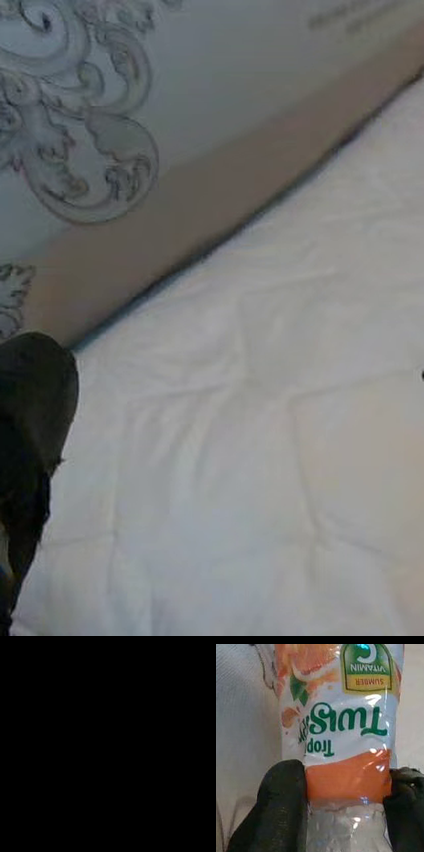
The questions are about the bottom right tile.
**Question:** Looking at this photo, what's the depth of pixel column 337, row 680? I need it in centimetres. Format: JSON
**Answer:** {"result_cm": 9.3}

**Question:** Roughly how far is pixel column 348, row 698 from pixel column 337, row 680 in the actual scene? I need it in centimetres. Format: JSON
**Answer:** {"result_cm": 0.7}

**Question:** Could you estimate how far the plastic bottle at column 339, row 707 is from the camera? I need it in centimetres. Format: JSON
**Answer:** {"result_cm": 9.1}

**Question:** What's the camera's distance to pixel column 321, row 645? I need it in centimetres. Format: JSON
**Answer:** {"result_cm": 9.8}

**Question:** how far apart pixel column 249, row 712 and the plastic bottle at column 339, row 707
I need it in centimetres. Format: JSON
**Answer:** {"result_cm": 9.3}

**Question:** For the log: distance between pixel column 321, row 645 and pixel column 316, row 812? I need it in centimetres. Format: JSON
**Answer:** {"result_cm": 5.2}

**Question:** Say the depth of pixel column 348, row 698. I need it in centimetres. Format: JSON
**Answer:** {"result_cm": 9.1}

